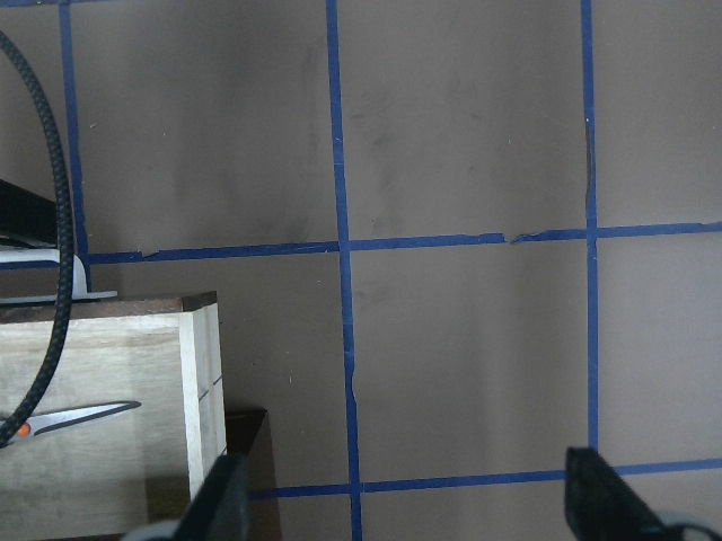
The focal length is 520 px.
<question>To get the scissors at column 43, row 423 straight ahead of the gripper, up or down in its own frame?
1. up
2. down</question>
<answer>2</answer>
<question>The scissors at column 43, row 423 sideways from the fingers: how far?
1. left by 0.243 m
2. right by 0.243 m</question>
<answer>1</answer>
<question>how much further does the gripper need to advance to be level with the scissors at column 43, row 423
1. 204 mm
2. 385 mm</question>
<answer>1</answer>
